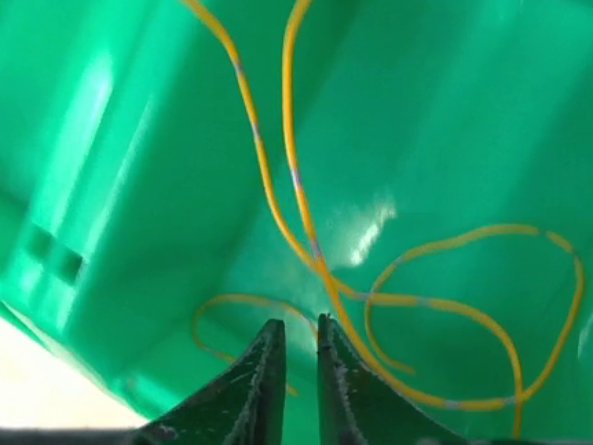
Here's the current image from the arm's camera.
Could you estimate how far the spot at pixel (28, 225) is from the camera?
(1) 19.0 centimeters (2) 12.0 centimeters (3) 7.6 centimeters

2

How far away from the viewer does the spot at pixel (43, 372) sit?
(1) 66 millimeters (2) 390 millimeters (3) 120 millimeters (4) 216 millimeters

4

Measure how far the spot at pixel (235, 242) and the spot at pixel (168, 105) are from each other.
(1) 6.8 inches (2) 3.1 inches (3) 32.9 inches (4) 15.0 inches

2

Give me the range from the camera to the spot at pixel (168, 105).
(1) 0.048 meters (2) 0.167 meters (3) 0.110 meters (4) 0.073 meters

3

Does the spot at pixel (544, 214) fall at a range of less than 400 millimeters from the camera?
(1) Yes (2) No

1

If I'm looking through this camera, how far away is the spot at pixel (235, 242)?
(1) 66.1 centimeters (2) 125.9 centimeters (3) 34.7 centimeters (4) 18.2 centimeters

4

